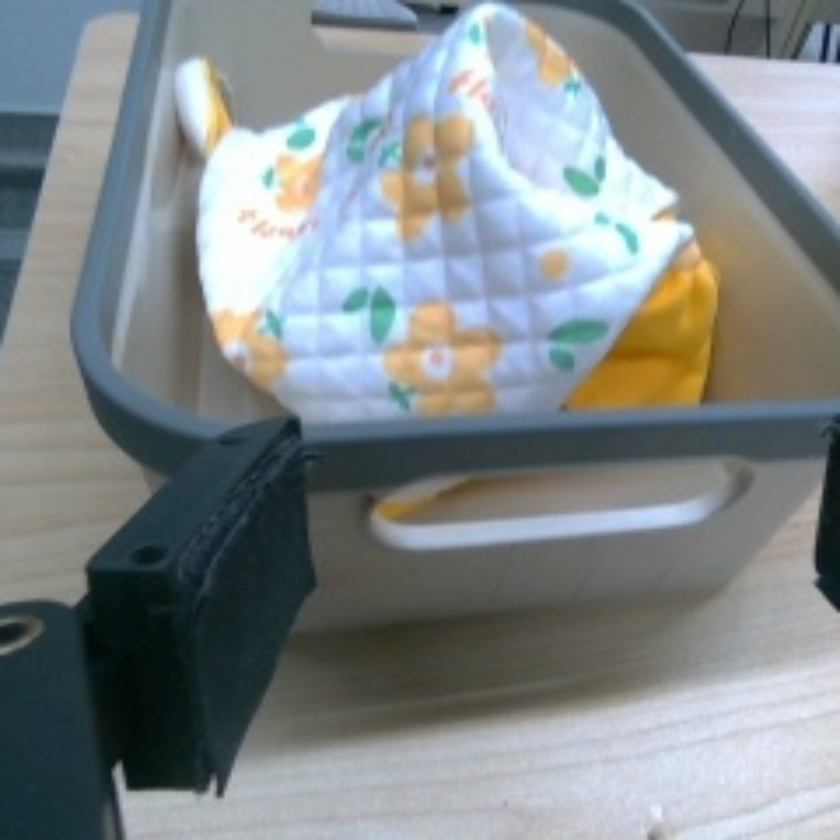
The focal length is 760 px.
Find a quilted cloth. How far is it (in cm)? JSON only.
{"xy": [442, 236], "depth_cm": 18.6}
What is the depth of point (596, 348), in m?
0.19
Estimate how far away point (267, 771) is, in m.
0.18
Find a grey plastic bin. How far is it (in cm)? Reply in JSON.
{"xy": [582, 526], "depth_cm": 17.7}
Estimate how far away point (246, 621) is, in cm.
7.8
